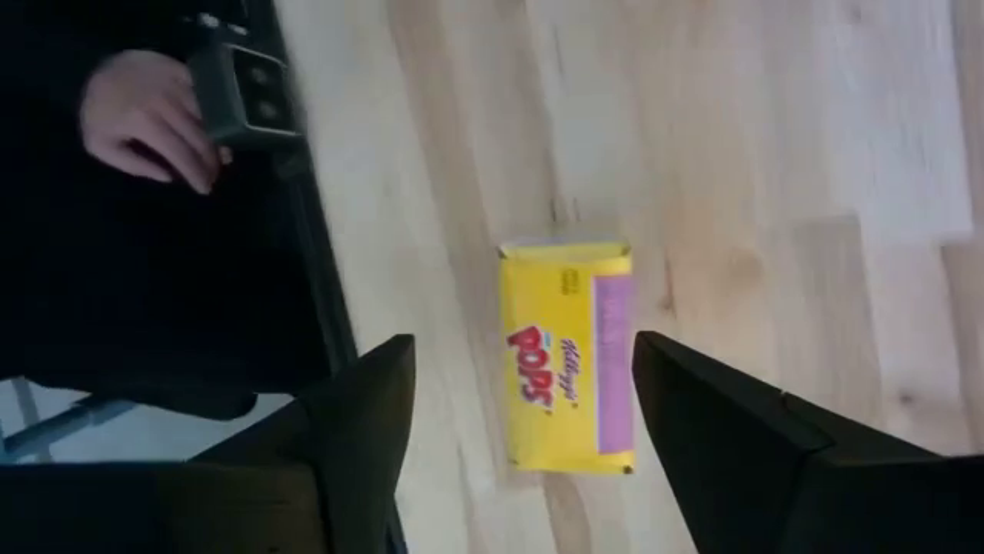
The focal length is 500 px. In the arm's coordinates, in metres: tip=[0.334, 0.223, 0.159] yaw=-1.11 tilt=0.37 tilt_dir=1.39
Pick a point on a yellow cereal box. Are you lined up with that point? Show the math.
Yellow cereal box: pixel (565, 277)
Spot straight below the gripper: (564, 324)
Gap right in the picture ≈ -0.001 m
Gap up in the picture ≈ 0.013 m
Picture right, in the arm's axes = (cos(yaw), sin(yaw)) = (cos(-1.11), sin(-1.11)) = (0.445, -0.896)
Picture up, in the arm's axes = (-sin(yaw), cos(yaw)) = (0.896, 0.445)
Move = gap right × picture right + gap up × picture up = -0.001 × (0.445, -0.896) + 0.013 × (0.896, 0.445) = (0.011, 0.007) m
Goal = tip + move = (0.334, 0.223) + (0.011, 0.007) = (0.345, 0.230) m
Length of the move = √(0.011² + 0.007²) = 0.013 m
Lined up (within 0.02 m)? 0.013 < 0.02, so yes
